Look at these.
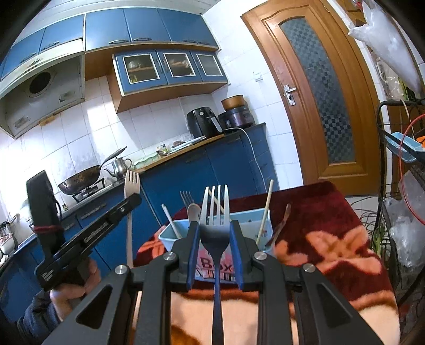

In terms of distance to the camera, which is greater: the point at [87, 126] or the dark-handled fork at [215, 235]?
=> the point at [87, 126]
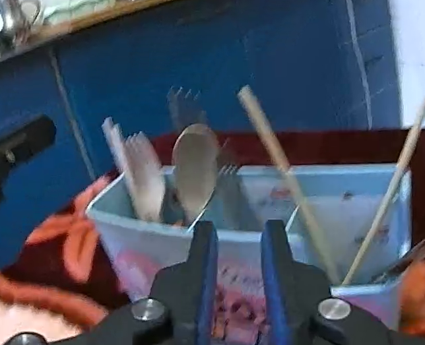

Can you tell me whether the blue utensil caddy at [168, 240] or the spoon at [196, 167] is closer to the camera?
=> the blue utensil caddy
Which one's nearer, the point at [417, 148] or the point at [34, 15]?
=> the point at [417, 148]
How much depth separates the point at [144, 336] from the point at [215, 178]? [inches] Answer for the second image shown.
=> 6.8 inches
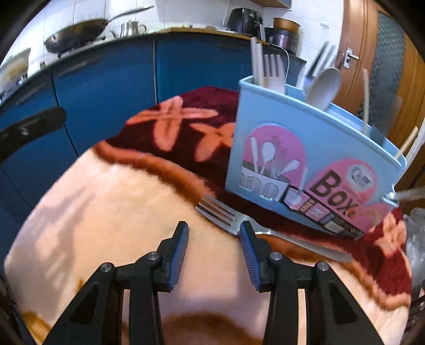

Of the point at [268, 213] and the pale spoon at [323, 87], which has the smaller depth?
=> the pale spoon at [323, 87]
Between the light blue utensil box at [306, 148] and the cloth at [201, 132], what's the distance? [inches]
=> 6.4 inches
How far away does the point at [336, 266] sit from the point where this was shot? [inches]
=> 4.2 inches
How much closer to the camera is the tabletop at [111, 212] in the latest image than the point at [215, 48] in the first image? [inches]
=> 44.4 inches
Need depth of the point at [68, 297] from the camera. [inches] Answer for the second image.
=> 13.1 inches
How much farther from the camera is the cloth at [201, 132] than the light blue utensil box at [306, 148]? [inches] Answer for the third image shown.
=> 5.2 inches
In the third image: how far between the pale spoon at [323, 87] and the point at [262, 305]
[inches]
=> 7.2 inches
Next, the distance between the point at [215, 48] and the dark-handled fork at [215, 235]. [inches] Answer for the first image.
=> 72.6 inches
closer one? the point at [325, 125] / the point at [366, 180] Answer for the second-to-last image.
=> the point at [366, 180]
